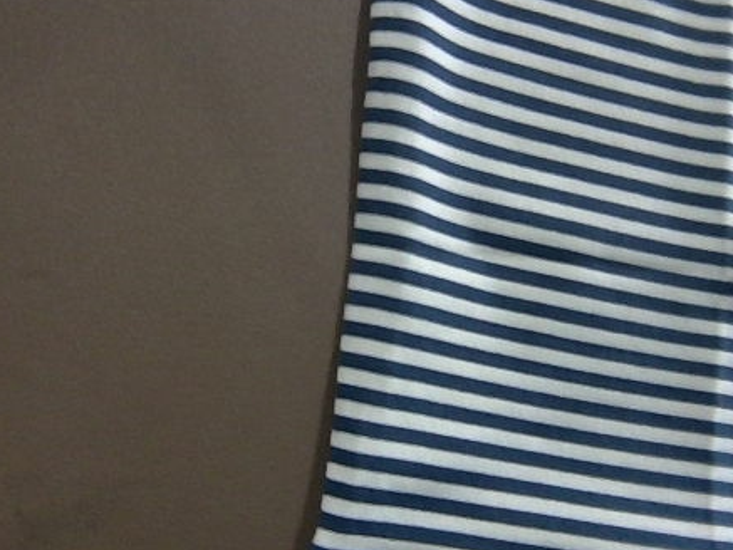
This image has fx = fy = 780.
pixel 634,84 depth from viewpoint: 176 millimetres
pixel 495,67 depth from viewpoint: 169 millimetres
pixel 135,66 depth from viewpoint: 156 millimetres
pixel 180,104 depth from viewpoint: 157 millimetres
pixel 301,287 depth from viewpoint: 160 millimetres
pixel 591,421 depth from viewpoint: 169 millimetres
